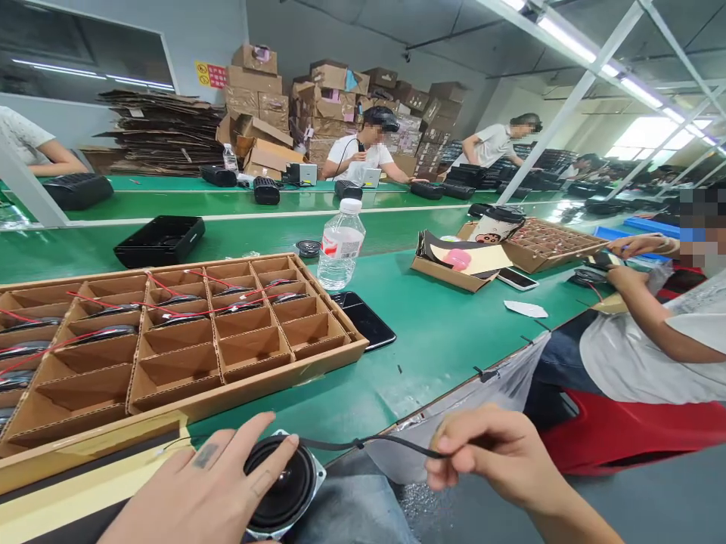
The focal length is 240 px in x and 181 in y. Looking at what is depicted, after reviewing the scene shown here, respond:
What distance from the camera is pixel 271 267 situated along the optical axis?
16.90 inches

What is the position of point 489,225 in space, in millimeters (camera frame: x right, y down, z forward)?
(324, -160, 647)

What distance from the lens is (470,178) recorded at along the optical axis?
1889mm

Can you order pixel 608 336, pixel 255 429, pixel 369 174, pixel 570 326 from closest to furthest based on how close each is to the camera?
pixel 255 429, pixel 608 336, pixel 570 326, pixel 369 174

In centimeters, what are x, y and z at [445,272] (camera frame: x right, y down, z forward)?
(18.3, 0.2, 55.2)

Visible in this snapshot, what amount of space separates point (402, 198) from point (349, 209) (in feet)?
4.554

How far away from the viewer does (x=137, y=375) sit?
8.15 inches

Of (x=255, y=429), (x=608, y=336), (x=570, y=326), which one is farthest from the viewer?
(x=570, y=326)

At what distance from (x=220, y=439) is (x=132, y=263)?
17.54 inches

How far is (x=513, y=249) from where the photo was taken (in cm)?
69.5

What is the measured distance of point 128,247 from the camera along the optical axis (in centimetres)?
38.8

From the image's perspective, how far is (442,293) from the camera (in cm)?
53.5

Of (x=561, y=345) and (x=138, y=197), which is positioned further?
(x=138, y=197)

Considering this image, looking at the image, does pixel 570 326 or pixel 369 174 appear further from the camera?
pixel 369 174

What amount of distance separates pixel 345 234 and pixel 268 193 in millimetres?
697

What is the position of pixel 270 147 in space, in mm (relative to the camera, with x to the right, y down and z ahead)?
(-1040, -1844, 2545)

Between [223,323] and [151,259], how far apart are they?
272mm

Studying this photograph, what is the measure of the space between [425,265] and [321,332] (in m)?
0.331

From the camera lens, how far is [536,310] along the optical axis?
1.764 ft

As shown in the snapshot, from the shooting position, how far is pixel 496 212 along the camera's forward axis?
0.623m

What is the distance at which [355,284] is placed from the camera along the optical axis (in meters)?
0.502

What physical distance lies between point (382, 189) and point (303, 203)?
0.551 meters

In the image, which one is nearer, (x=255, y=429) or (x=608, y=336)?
(x=255, y=429)
